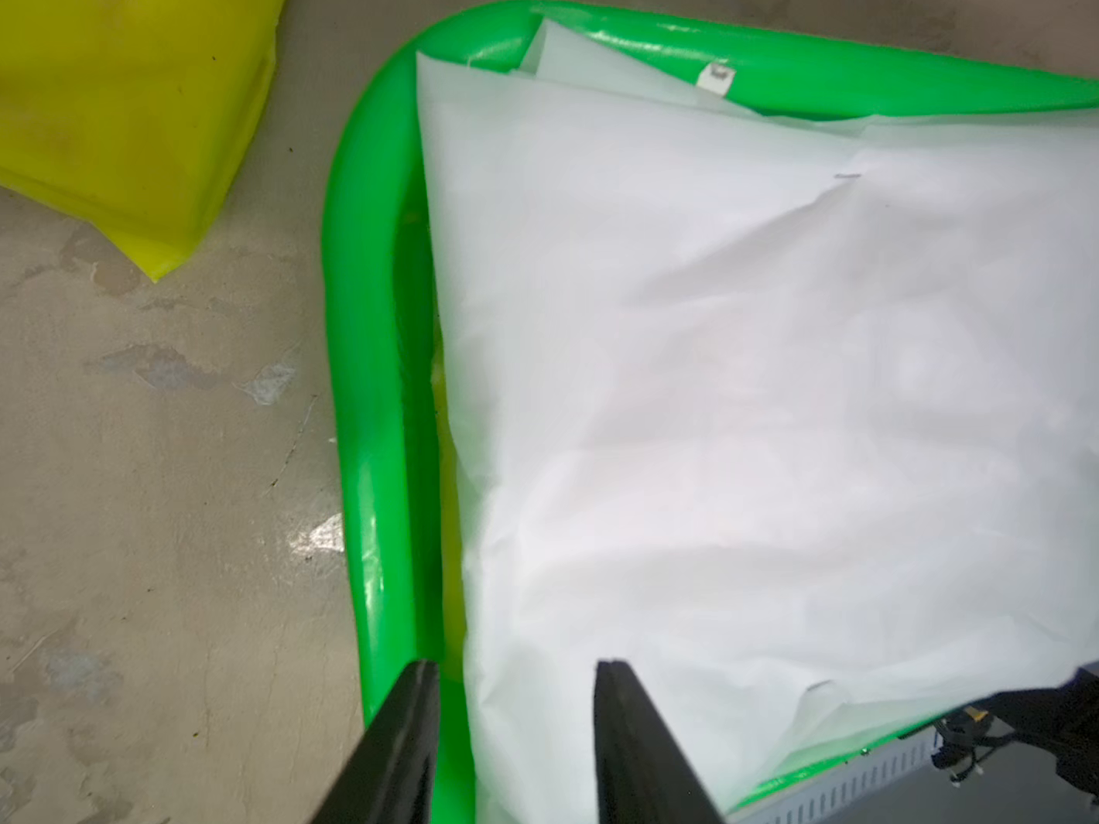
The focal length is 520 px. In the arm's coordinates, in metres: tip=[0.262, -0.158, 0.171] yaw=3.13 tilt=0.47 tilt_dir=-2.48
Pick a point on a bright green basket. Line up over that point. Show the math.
Bright green basket: at (820, 79)
Where the gripper would land: (403, 452)
Gap right in the picture ≈ 0.109 m
Gap up in the picture ≈ 0.123 m
Picture right, in the arm's axes = (cos(yaw), sin(yaw)) = (cos(3.13), sin(3.13)) = (-1.000, 0.012)
Picture up, in the arm's axes = (-sin(yaw), cos(yaw)) = (-0.012, -1.000)
Move = gap right × picture right + gap up × picture up = 0.109 × (-1.000, 0.012) + 0.123 × (-0.012, -1.000) = (-0.110, -0.122) m
Goal = tip + move = (0.262, -0.158) + (-0.110, -0.122) = (0.152, -0.280) m
Distance to move = √((-0.110)² + (-0.122)²) = 0.164 m
Lined up already (within 0.02 m)? 0.164 ≥ 0.02, so no
